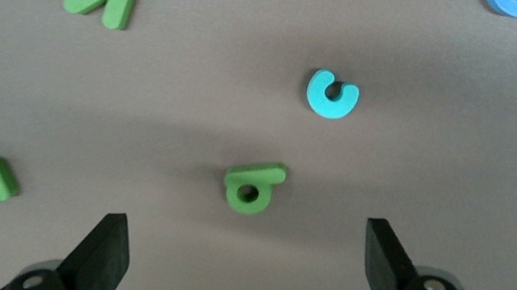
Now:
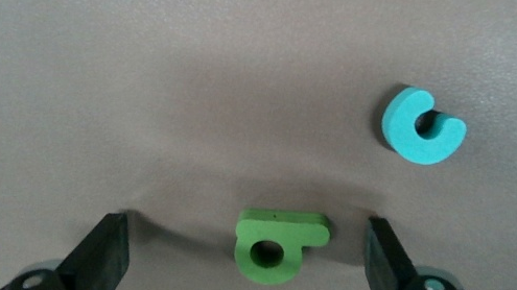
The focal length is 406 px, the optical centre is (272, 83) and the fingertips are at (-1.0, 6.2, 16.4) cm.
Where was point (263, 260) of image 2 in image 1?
[246, 197]
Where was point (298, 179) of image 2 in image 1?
[259, 142]
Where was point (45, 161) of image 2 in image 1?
[94, 159]
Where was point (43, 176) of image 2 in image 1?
[94, 169]
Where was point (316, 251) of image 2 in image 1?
[279, 186]
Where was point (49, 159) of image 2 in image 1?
[96, 157]
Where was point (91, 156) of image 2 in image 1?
[123, 151]
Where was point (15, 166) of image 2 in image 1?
[74, 166]
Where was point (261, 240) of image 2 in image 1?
[242, 185]
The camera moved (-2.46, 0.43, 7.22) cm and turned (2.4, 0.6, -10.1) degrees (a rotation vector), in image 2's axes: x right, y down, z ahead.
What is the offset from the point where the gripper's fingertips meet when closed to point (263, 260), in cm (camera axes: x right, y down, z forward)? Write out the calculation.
In image 1: (246, 197)
Lens distortion: small
Without the rotation = (246, 197) rotated by (-2.4, -0.6, 10.1) degrees = (220, 209)
Disparity in y = 209 - 260 = -51 px
Pixels from centre = 209 - 83 = 126 px
Depth = (focal length * move down - pixels from centre * move ahead) / disparity = (406 * 0.43 - 126 * 7.22) / (-51) = (174.58 - 909.72) / (-51) = -735.14 / (-51) = 14.4 cm
Right of the camera = (x - centre x) * depth / focal length = (263 - 272) * 14.4 / 406 = -0.3 cm
Down from the camera = (y - centre y) * depth / focal length = (260 - 83) * 14.4 / 406 = 6.3 cm
From the fingertips = (right, down, depth) - fingertips = (-0.3, 6.3, 14.4) - (-1.0, 6.2, 16.4) = (0.7, 0.1, -2.0) cm
If I closed now, would that point be between the fingertips? yes
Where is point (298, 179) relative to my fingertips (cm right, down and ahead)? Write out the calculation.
In image 1: (259, 142)
Lens distortion: small
Without the rotation = (259, 142) rotated by (-2.4, -0.6, 10.1) degrees = (243, 156)
Disparity in x = 243 - 298 = -55 px
Pixels from centre = 243 - 272 = -29 px
Depth = (focal length * move right - pixels from centre * move ahead) / disparity = (406 * (-2.46) - (-29) * 7.22) / (-55) = (-998.76 - (-209.38)) / (-55) = -789.38 / (-55) = 14.4 cm
Right of the camera = (x - centre x) * depth / focal length = (298 - 272) * 14.4 / 406 = 0.9 cm
Down from the camera = (y - centre y) * depth / focal length = (179 - 83) * 14.4 / 406 = 3.4 cm
From the fingertips = (right, down, depth) - fingertips = (0.9, 3.4, 14.4) - (-1.0, 6.2, 16.4) = (1.9, -2.8, -2.0) cm
If I closed now, would that point be between the fingertips? no
